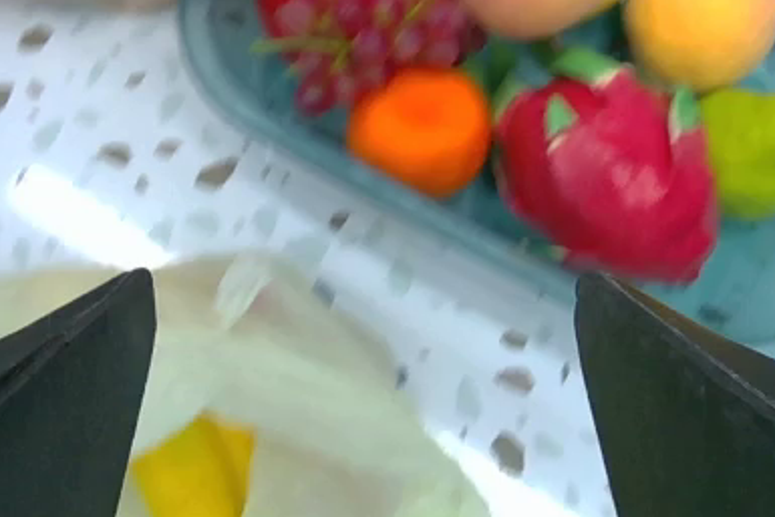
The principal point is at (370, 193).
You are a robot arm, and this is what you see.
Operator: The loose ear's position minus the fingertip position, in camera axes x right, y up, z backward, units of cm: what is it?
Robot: [-4.7, -1.9, -14.3]
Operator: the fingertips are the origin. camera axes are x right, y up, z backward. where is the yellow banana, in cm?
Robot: [-7.5, -10.7, -16.6]
